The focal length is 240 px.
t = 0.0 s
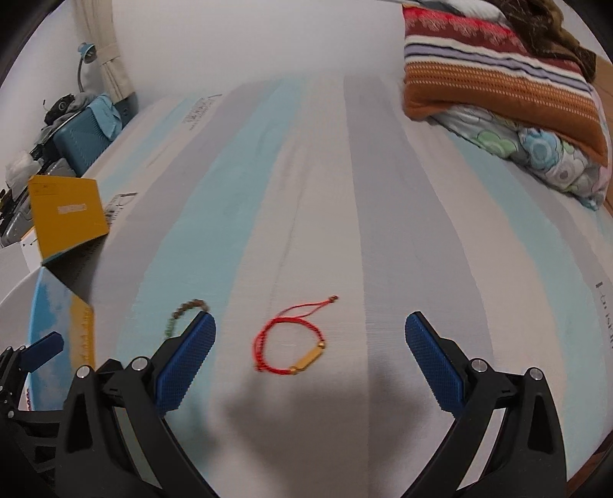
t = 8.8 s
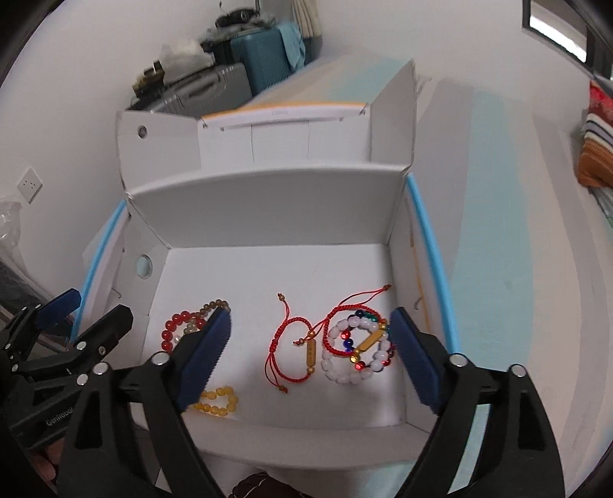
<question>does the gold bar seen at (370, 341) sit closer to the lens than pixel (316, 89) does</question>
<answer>yes</answer>
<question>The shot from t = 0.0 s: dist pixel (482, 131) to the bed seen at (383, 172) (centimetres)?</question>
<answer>~39.9 centimetres</answer>
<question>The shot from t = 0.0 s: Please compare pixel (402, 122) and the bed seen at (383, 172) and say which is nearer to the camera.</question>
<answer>the bed seen at (383, 172)</answer>
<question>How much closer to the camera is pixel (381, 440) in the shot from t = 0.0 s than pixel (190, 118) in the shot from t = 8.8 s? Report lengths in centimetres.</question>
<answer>21.3 centimetres</answer>
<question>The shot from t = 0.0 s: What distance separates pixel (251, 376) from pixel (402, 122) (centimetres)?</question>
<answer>~67.9 centimetres</answer>
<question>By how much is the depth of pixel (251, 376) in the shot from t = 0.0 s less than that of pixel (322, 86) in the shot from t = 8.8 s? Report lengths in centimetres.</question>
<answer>48.1 centimetres</answer>
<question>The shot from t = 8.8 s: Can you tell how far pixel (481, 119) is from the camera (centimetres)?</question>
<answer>~53.4 centimetres</answer>
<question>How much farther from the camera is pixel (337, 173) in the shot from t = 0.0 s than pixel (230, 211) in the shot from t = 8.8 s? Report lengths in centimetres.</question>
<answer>14.3 centimetres</answer>
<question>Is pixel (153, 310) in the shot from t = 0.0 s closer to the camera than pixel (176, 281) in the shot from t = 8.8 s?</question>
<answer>yes</answer>
